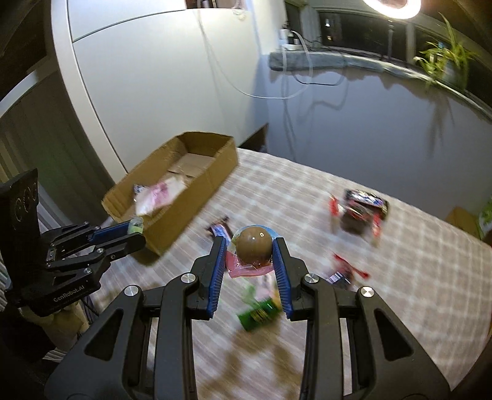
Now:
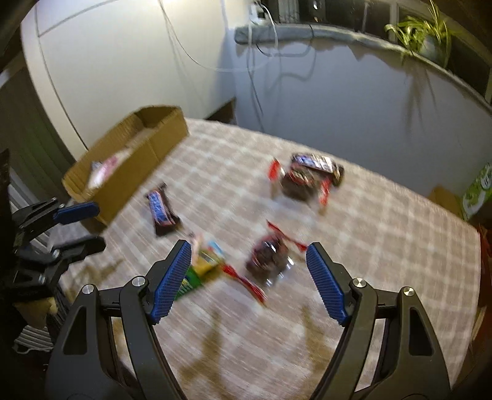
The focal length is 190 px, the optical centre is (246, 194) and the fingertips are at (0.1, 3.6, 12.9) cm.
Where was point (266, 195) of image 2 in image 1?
[327, 230]
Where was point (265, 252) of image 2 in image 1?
[340, 282]
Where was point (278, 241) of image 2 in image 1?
[349, 272]
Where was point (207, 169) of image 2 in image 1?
[266, 202]
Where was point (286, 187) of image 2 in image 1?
[345, 223]
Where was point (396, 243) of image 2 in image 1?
[431, 266]
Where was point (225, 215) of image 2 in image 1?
[291, 248]
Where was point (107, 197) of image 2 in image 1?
[162, 227]
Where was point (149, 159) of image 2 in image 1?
[205, 189]
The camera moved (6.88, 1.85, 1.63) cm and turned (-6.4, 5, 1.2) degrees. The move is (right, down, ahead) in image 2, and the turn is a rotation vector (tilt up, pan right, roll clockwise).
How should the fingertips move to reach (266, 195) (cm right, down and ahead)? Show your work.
Same point in image 1: (327, 230)
Lens distortion: too large to triangulate
Depth by eye: about 25.3 cm
Right of the camera = (x - centre x) * depth / focal length = (266 - 246) * 25.3 / 190 = 2.7 cm
Down from the camera = (y - centre y) * depth / focal length = (195 - 194) * 25.3 / 190 = 0.1 cm
Offset = (right, down, depth) - fingertips = (2.7, 0.1, 25.3) - (0.1, 3.6, 12.9) = (2.6, -3.5, 12.4) cm
Between the fingers? no
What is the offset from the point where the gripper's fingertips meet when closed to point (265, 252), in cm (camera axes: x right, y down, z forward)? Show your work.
Same point in image 1: (340, 282)
Lens distortion: too large to triangulate
Depth by eye: about 17.3 cm
Right of the camera: about 1.8 cm
Down from the camera: about 5.5 cm
Offset = (right, down, depth) - fingertips = (1.8, 5.5, 17.3) - (0.1, 3.6, 12.9) = (1.7, 1.9, 4.4) cm
Between the fingers? no
